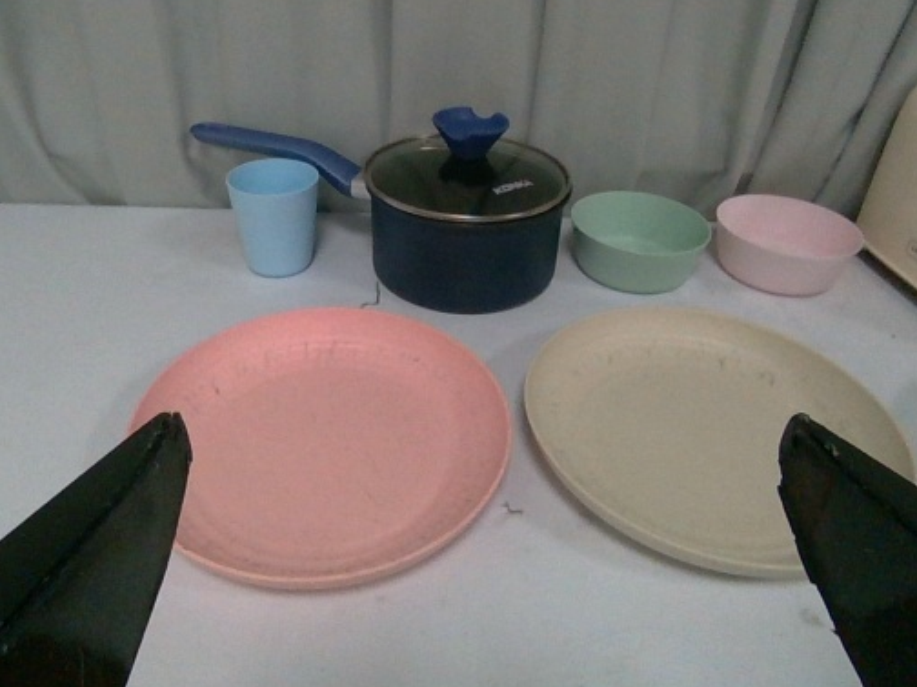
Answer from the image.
Lateral offset, tool tip to the pink plate at (326,440)? 2.2 in to the left
Which way is the beige plate at (714,429) from the fingertips, left or right, and how far? 7.5 in to the right
wrist view, how much up or down to line the jaws with the beige plate at (714,429)? 10.0 in down
How far is the beige plate at (714,429) beyond where the jaws currently end, along the gripper axis? 10.7 in
